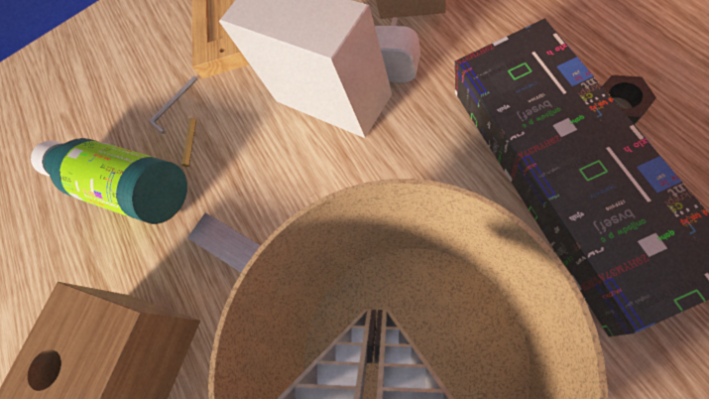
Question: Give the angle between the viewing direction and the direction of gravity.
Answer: about 27 deg

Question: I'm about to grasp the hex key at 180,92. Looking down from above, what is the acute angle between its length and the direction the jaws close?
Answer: about 52 deg

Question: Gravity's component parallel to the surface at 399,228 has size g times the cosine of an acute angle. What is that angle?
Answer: about 13 deg

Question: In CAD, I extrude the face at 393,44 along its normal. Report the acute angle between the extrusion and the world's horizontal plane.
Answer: about 88 deg

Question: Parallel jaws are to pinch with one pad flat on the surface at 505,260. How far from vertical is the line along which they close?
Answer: about 78 deg

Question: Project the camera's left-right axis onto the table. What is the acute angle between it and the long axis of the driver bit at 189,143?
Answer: about 90 deg

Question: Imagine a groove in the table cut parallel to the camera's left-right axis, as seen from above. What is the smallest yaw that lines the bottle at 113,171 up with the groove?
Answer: about 21 deg

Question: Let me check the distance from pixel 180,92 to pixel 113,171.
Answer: about 11 cm

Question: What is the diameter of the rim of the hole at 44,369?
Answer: about 2 cm

